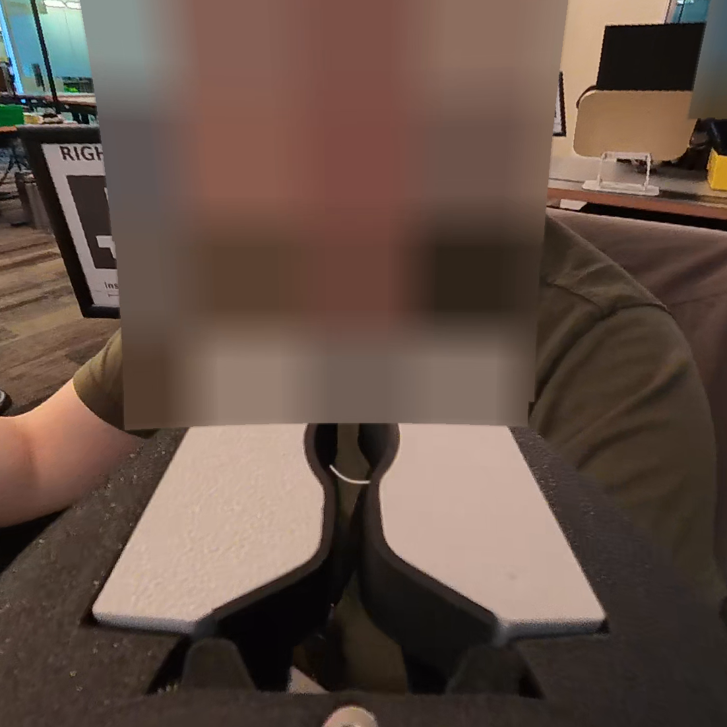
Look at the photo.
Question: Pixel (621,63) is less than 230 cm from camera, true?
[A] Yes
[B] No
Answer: [A] Yes

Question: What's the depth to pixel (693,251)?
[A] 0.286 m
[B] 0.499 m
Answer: [B] 0.499 m

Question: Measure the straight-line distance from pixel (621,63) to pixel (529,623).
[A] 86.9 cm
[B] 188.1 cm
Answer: [B] 188.1 cm

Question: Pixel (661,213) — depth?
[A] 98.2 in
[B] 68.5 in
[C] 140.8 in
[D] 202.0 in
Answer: [B] 68.5 in

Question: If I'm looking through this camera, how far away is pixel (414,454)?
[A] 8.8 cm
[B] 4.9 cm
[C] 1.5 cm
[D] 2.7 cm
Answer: [A] 8.8 cm

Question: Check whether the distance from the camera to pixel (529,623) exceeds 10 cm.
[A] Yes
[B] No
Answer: [B] No

